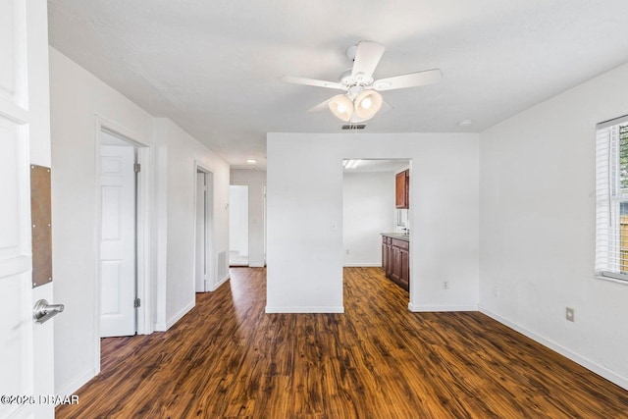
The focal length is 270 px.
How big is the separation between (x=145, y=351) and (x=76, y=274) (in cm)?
105

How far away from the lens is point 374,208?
267 inches

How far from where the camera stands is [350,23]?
154 cm

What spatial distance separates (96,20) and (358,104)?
1574mm

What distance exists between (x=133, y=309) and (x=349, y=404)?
239 centimetres

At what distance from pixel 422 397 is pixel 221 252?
13.3 ft

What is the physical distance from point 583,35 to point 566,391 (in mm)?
2426

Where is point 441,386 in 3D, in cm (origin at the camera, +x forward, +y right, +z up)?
(207, 96, -134)

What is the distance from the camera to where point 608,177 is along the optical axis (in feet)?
7.14

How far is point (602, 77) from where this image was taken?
2.16 meters

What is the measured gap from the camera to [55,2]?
4.62 feet

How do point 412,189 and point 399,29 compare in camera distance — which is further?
point 412,189

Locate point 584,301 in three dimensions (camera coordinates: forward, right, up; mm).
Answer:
(2316, 2288, -781)

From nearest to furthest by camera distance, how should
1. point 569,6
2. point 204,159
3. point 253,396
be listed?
1. point 569,6
2. point 253,396
3. point 204,159

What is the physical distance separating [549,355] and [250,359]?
2719 mm

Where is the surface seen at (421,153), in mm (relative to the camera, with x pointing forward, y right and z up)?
(3697, 1451, 756)

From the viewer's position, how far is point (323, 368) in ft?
7.57

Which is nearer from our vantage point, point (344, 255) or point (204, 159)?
point (204, 159)

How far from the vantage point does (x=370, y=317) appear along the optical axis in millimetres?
3449

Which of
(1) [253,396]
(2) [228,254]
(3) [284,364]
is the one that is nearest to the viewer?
(1) [253,396]

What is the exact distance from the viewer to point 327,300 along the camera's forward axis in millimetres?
3623

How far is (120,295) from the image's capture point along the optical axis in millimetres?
2846

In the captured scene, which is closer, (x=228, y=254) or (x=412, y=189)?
(x=412, y=189)
